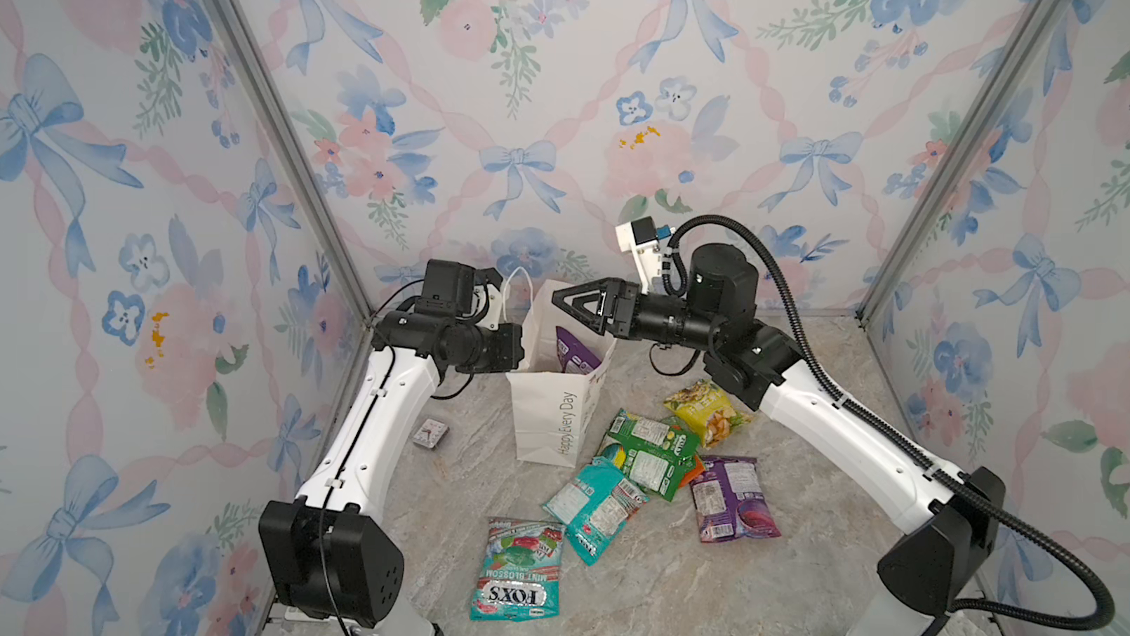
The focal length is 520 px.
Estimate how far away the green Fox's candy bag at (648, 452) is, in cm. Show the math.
Actual span ≈ 13.0 cm
Edges: (634, 485), (662, 420)
Apparent span = √((662 − 634)² + (485 − 420)²) = 71 px
Distance = focal length × actual span ÷ apparent span = 520 × 13.0 ÷ 71 = 95.2 cm
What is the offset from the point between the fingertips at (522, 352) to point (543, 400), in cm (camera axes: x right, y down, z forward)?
3.4, 7.5, -0.8
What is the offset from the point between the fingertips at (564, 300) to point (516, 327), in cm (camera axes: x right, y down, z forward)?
-6.8, 3.0, 5.6
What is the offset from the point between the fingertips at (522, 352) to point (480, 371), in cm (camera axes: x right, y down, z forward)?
-4.8, 2.8, -8.8
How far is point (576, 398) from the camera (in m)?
0.812
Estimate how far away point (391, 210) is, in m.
1.062
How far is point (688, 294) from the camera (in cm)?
57.8
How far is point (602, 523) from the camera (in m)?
0.882
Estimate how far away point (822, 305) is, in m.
1.268
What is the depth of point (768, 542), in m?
0.889
